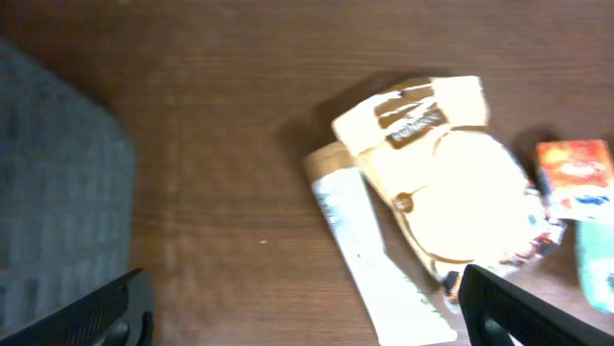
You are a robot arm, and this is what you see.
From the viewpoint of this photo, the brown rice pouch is 0.323 m away.
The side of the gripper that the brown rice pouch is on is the right.
